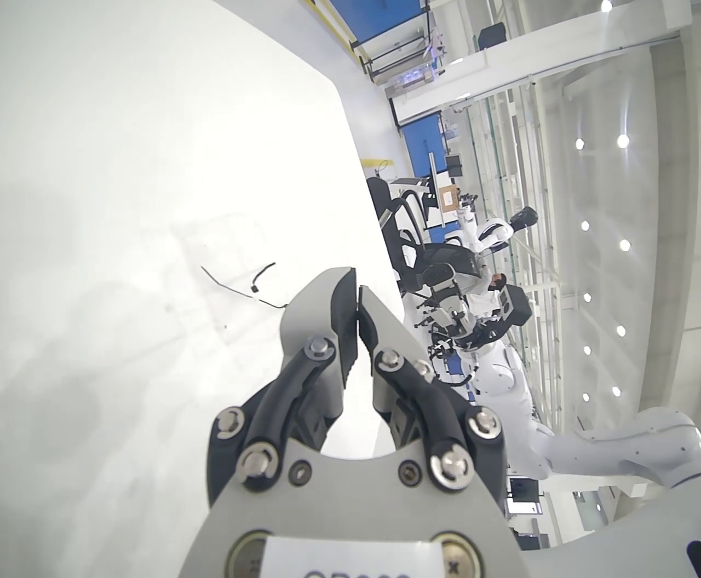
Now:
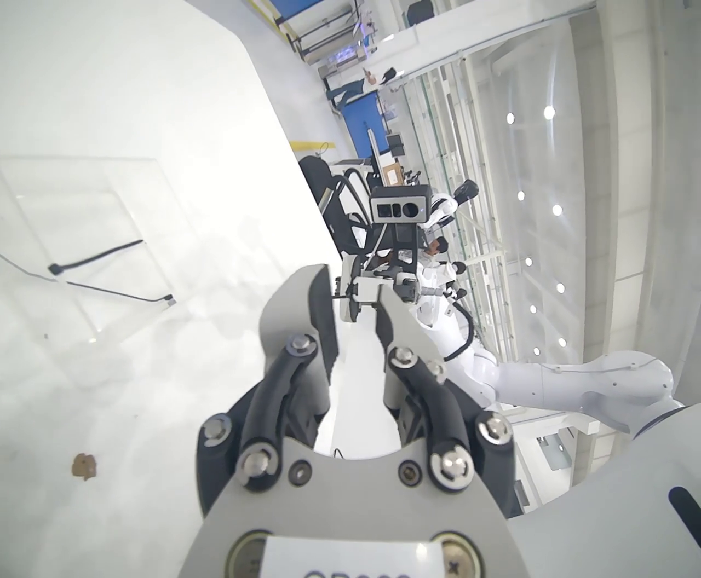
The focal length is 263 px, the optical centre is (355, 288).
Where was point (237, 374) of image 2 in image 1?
hidden
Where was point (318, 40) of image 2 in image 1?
[388, 62]
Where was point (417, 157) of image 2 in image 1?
[474, 177]
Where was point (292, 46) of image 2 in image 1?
[363, 68]
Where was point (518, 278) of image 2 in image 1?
[574, 314]
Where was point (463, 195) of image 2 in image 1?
[520, 222]
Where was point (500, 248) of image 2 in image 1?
[556, 279]
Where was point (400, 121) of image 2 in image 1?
[460, 141]
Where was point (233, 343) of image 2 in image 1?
hidden
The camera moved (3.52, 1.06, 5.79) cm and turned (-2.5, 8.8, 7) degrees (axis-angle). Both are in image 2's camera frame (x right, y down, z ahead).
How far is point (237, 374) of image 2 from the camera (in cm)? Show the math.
Match in image 1: hidden, so can't triangulate
Depth by eye ≈ 24.1 cm
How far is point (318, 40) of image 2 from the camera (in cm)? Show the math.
Match in image 1: (388, 62)
Lens distortion: too large to triangulate
Depth by eye ≈ 369.6 cm
